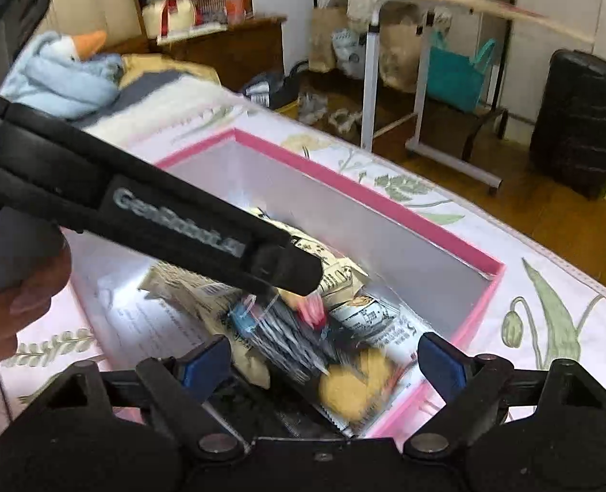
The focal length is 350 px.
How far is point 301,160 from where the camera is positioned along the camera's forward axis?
0.308 metres

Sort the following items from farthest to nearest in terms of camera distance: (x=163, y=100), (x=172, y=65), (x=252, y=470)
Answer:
1. (x=172, y=65)
2. (x=163, y=100)
3. (x=252, y=470)

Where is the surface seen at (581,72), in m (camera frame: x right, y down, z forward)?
(0.941, -0.618, 0.850)

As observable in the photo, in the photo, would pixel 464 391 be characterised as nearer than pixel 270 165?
Yes

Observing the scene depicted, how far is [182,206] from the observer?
0.085m

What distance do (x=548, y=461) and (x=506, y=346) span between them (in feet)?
0.878

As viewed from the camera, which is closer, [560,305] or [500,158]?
[560,305]

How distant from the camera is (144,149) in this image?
23.05 inches

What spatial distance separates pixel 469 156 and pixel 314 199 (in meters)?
1.126

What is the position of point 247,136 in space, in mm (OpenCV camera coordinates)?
(-56, -110, 347)

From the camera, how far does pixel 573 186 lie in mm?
1117

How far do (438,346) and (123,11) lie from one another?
1.339 metres

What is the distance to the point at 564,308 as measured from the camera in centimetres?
28.9

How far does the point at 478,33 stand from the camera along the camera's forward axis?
125.9 centimetres

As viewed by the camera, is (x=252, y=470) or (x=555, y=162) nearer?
(x=252, y=470)

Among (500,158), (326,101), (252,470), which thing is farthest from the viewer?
(326,101)

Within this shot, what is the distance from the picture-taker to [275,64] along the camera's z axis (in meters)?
1.214

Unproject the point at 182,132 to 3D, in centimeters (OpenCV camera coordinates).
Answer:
(-22.7, -21.3, 62.3)

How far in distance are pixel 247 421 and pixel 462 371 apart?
0.180 meters

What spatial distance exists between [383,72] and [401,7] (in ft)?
1.024

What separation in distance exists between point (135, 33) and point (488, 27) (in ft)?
4.492

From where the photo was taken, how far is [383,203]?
0.258 metres

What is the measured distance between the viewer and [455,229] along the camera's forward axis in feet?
1.261
